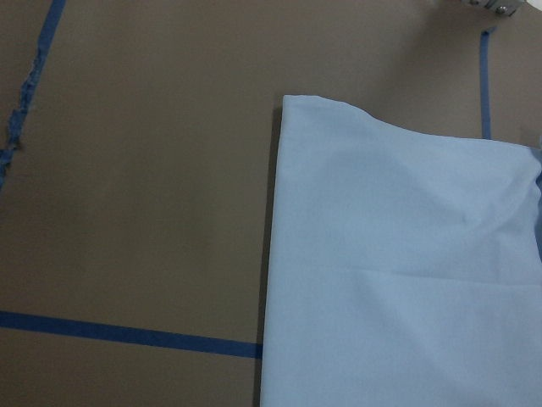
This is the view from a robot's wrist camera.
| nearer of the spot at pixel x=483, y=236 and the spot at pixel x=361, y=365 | spot at pixel x=361, y=365 |
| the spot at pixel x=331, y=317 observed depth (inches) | 11.7 |
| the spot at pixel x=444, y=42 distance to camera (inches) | 15.8 |
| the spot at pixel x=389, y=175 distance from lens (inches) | 13.6 |
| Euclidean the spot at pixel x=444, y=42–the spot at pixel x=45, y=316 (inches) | 16.9 |
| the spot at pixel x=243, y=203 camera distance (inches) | 12.2 |
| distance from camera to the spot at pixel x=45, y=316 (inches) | 10.2 |
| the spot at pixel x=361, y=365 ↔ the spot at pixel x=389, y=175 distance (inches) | 6.2 |
